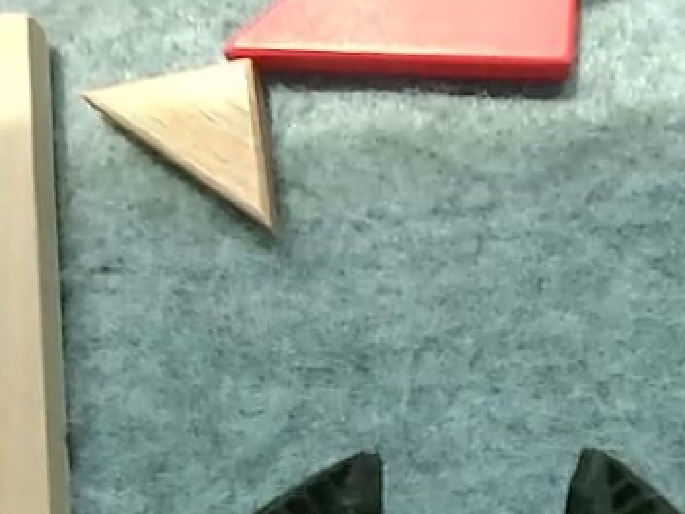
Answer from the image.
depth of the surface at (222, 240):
17.9cm
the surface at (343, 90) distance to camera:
18.2cm
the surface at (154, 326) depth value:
17.8cm
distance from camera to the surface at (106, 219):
18.4cm
